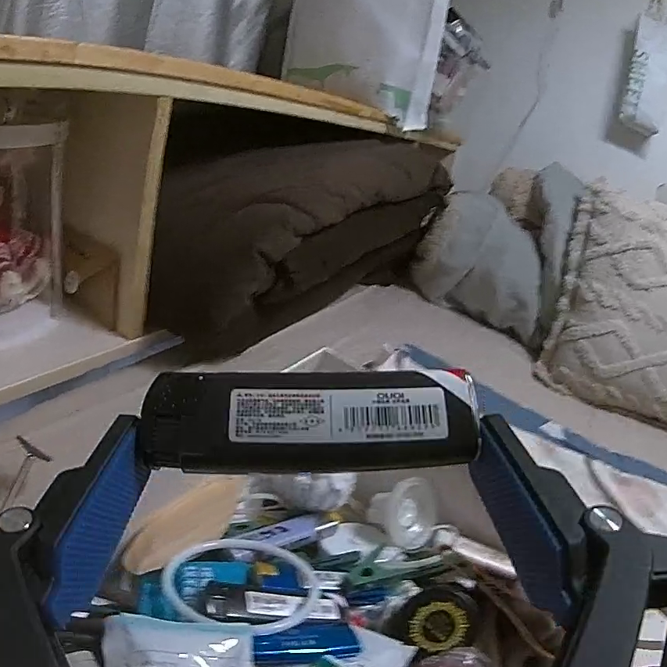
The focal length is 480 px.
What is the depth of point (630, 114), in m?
0.888
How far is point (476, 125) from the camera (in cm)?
120.1
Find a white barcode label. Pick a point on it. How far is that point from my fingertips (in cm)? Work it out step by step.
Where the fingertips would meet: pixel (303, 419), depth: about 13.1 cm
White barcode label: pixel (260, 415), depth: about 10.6 cm
Forward = object depth - fingertip depth = 10.6 - 13.1 = -2.5 cm
Right of the fingertips: about -1.0 cm
Down from the fingertips: about -0.7 cm
Distance = sqrt(forward^2 + right^2 + down^2) = sqrt((-2.5)^2 + (-1.0)^2 + (-0.7)^2) = 2.8 cm
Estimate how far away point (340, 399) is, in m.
0.109
